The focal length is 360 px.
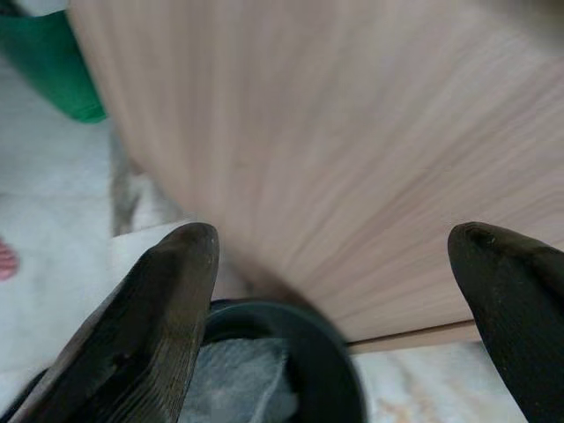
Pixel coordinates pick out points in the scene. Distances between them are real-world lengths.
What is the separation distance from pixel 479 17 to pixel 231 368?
0.52m

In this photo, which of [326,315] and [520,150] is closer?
[520,150]

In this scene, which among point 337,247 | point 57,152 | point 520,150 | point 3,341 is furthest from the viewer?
point 57,152

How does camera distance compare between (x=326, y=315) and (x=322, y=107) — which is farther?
(x=326, y=315)

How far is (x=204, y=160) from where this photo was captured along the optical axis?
41.4 cm

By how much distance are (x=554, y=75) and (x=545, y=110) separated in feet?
0.05

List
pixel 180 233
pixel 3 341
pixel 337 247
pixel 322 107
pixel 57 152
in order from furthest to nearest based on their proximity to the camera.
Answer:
pixel 57 152, pixel 3 341, pixel 337 247, pixel 322 107, pixel 180 233

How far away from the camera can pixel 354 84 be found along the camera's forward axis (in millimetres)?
175

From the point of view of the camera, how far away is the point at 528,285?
68 millimetres

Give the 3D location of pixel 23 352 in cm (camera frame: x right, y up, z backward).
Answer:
(-47.7, -26.8, -65.2)

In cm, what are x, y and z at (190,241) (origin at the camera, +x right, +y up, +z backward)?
(-2.1, -0.8, -8.3)

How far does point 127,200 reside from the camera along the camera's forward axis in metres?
0.78

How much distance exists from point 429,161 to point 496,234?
10.3 cm

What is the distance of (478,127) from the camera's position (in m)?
0.15

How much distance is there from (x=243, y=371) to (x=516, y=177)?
47.7cm

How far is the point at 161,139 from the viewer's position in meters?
0.48

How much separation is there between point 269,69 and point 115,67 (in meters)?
0.28

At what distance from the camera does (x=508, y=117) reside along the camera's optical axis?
0.14 meters

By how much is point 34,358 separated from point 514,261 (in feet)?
2.67

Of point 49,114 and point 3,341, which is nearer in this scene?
point 3,341

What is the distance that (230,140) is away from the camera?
0.32 m

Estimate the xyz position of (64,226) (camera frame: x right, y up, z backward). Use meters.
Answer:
(-0.456, -0.042, -0.740)

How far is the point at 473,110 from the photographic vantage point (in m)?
0.14
